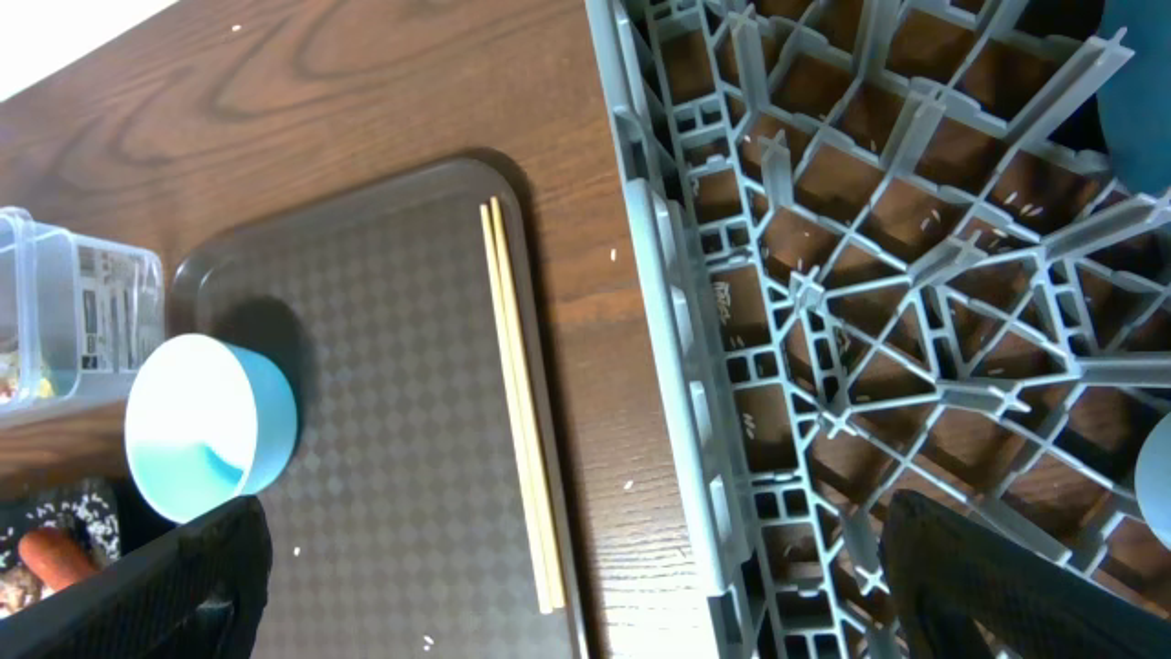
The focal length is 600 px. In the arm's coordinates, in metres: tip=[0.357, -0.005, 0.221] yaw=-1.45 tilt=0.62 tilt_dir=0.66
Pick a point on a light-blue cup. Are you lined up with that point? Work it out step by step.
Light-blue cup: at (213, 405)
Going straight down, the gripper lands at: (707, 454)
Error right in the image ≈ -0.364 m
Error up in the image ≈ 0.008 m
Image right, in the arm's axes = (cos(yaw), sin(yaw)) = (cos(-1.45), sin(-1.45)) = (0.121, -0.993)
Image up, in the arm's axes = (-sin(yaw), cos(yaw)) = (0.993, 0.121)
Move = error right * image right + error up * image up = -0.364 * (0.121, -0.993) + 0.008 * (0.993, 0.121) = (-0.036, 0.362) m
Goal = tip + move = (0.357, -0.005) + (-0.036, 0.362) = (0.321, 0.357) m
Distance to move = sqrt((-0.036)^2 + 0.362^2) = 0.364 m
Lined up (within 0.02 m)? 0.364 >= 0.02, so no
